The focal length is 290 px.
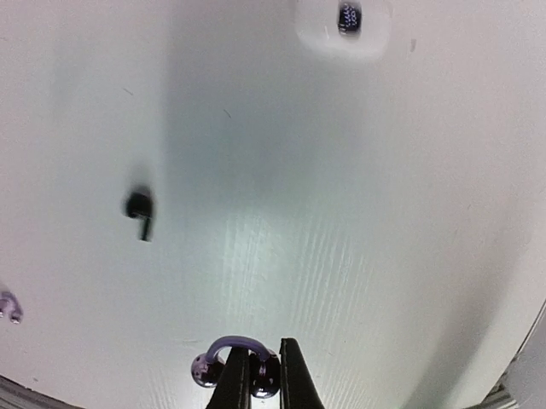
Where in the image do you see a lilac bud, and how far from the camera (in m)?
(205,370), 0.088 m

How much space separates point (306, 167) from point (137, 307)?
162mm

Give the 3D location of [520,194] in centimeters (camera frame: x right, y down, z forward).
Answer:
(22.8, -0.9, 19.5)

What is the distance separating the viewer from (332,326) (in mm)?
213

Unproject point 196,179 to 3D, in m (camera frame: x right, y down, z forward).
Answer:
(-0.044, -0.016, 0.181)

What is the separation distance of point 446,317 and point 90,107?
0.33 meters

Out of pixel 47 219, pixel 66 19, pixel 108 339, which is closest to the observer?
pixel 66 19

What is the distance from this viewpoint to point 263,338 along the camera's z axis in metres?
0.21

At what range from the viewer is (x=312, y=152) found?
0.18 meters

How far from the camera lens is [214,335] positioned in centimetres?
21.0

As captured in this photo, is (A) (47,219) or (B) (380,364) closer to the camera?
(A) (47,219)

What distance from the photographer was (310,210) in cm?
18.9

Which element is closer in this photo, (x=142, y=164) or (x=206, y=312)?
(x=142, y=164)

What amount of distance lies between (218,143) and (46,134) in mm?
131

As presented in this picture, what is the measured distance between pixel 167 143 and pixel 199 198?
1.60 inches

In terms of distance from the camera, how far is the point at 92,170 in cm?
17.6

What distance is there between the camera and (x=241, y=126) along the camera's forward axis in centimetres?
17.4

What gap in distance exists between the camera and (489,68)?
0.553 feet
